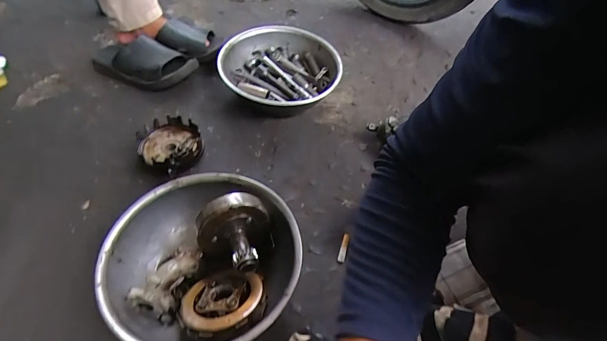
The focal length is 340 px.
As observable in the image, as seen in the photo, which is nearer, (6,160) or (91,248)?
(91,248)

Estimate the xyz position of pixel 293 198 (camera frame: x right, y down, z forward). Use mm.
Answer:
(-18, 51, 620)

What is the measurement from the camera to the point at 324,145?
0.686 m

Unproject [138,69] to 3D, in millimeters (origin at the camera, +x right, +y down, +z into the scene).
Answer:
(-368, -227, 761)

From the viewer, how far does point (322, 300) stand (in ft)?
1.655

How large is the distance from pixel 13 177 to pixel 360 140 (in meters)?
0.661

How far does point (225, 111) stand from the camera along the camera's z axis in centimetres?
74.7

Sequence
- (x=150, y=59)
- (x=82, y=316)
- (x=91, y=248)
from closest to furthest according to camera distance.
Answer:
1. (x=82, y=316)
2. (x=91, y=248)
3. (x=150, y=59)

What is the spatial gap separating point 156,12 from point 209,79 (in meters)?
0.208

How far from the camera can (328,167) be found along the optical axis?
66.3 cm

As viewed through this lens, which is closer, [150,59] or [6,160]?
[6,160]

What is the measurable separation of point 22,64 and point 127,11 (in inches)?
12.25

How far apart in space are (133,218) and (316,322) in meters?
0.307

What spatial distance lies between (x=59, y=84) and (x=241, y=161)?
19.61 inches

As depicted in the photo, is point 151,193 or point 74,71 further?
point 74,71

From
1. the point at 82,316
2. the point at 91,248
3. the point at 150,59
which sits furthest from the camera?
the point at 150,59

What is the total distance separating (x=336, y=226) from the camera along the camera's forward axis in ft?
1.931

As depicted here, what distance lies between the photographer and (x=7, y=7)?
101.6 cm

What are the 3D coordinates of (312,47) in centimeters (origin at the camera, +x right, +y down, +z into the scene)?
(2.2, -28.7, 79.6)

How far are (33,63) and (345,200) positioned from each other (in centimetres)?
82.4

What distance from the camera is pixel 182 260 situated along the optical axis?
475 millimetres

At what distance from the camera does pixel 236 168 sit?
0.649 metres

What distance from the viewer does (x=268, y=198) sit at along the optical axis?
53.2 centimetres
